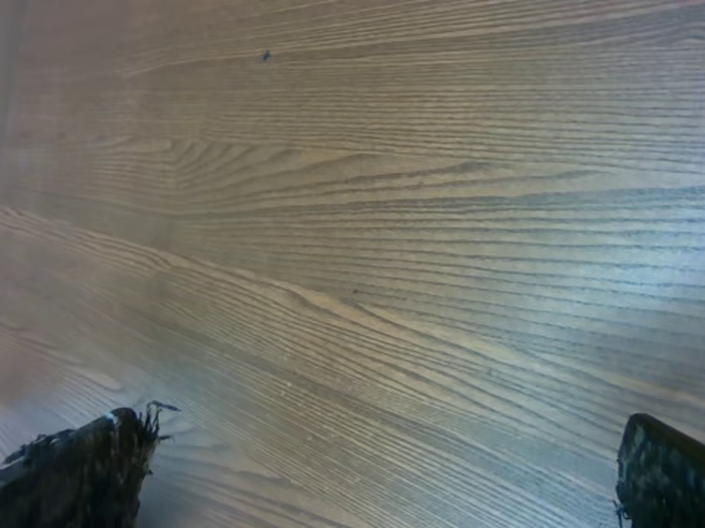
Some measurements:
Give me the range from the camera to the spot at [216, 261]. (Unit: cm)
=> Maybe 48.9 cm.
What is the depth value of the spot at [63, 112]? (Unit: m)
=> Roughly 0.707 m from the viewpoint.
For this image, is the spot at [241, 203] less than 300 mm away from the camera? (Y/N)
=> N
